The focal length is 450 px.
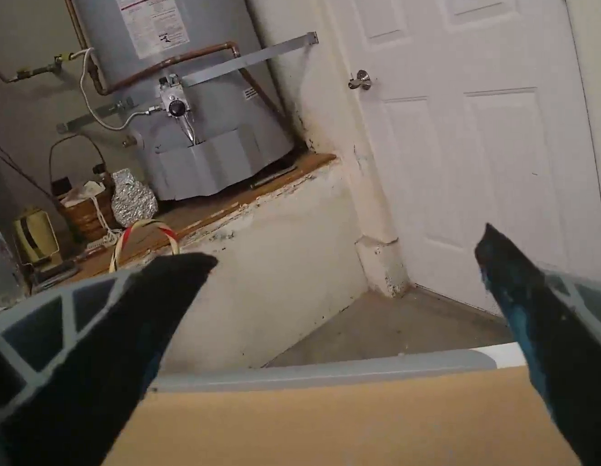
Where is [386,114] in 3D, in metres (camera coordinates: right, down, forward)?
(0.284, -0.385, 1.413)

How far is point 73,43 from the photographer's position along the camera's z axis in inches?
70.98

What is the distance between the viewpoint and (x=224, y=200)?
5.305 ft

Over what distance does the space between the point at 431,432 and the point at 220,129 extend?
4.548 feet

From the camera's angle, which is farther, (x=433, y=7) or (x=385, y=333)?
(x=385, y=333)

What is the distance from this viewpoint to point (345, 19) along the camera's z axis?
1.343m

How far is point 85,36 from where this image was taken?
153.4 centimetres

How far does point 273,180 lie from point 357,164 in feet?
1.064

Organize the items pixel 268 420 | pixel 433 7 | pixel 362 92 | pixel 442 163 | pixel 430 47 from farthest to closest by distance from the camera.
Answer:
pixel 362 92
pixel 442 163
pixel 430 47
pixel 433 7
pixel 268 420

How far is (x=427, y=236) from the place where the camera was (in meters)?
1.567

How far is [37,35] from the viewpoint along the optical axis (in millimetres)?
1727

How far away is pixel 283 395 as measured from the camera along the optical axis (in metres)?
0.402

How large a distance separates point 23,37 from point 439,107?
1.708 metres

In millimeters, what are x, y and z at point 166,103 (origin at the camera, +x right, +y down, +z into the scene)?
(-448, -415, 1429)

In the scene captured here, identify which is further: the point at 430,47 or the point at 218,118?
the point at 218,118

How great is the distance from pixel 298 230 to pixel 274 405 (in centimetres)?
129.3

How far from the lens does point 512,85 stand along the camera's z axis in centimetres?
95.9

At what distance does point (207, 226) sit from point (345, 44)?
2.533 ft

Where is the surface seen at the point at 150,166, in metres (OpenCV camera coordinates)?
(-0.569, -0.239, 1.674)

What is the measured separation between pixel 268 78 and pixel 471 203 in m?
0.991

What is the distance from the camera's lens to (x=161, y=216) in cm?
170.7

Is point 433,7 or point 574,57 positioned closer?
point 574,57

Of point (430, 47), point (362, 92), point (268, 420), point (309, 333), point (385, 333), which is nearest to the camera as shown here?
point (268, 420)
